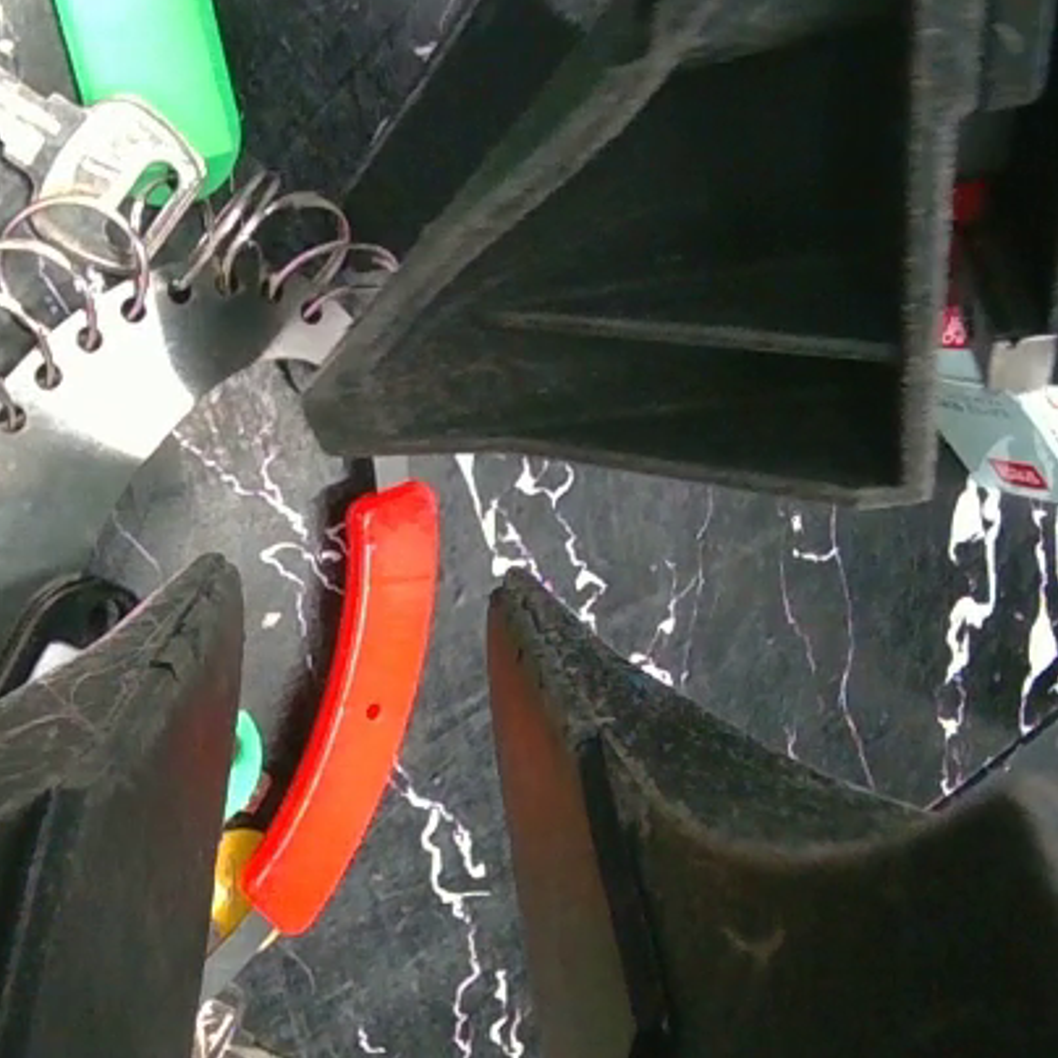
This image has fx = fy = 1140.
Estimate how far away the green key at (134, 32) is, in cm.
16.8
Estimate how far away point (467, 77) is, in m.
0.164
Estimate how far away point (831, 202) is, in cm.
12.2
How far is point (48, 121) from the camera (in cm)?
16.7
